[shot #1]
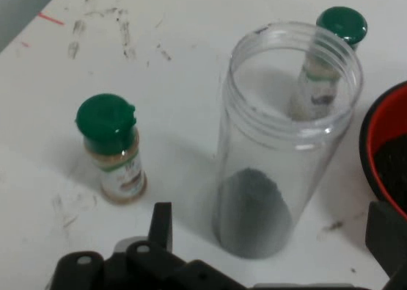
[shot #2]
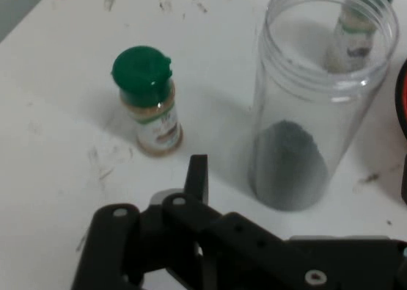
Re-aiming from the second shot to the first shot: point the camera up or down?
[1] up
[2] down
1
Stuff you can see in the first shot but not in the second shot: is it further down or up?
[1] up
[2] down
1
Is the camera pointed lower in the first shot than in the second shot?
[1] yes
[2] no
2
